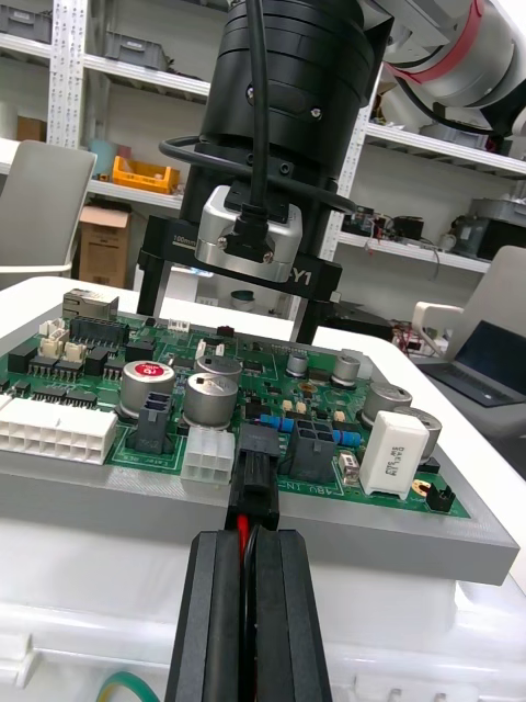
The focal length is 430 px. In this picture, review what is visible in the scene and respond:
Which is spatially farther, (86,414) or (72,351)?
(72,351)

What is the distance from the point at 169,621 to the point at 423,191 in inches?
119.15

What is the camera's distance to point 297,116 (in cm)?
20.4

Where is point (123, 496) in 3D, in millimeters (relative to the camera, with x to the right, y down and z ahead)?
(-37, 40, 116)

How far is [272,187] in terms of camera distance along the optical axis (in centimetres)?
20.5

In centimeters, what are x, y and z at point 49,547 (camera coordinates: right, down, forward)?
(-6.2, 5.9, 12.6)

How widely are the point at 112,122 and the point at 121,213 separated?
0.574m

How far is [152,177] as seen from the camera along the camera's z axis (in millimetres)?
2387

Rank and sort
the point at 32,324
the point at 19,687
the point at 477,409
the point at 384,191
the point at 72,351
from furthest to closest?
the point at 384,191
the point at 477,409
the point at 32,324
the point at 72,351
the point at 19,687

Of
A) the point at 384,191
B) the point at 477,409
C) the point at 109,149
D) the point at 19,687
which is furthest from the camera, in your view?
the point at 384,191

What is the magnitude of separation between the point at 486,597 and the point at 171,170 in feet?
8.088

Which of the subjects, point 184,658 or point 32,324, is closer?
point 184,658

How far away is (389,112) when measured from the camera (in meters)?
2.404

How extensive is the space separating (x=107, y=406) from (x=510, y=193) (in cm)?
327.6

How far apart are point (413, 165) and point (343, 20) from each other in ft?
9.288

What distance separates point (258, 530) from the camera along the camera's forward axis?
0.101 metres

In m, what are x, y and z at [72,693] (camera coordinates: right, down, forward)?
(-0.064, 0.119, 0.147)

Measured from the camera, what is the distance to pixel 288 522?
4.65 inches

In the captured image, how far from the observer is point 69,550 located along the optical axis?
0.414 ft

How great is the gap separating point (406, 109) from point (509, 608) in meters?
2.799

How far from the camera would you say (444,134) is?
2313 mm

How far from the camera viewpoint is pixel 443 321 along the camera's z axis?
1.751 meters

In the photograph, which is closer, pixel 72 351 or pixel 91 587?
pixel 91 587
